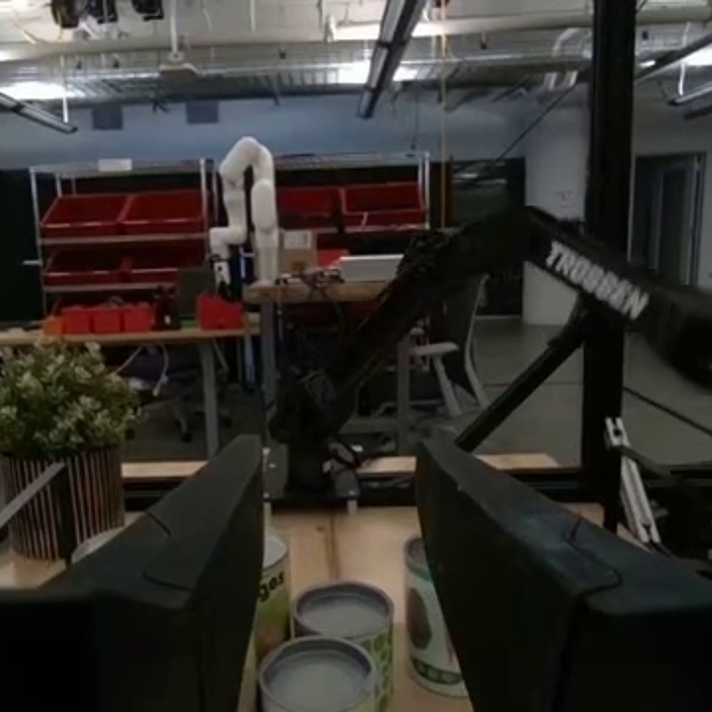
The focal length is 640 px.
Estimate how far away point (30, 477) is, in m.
0.688
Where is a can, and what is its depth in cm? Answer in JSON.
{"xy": [319, 679], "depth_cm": 35.8}
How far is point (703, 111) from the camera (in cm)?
496.4
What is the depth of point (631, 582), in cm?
6.0
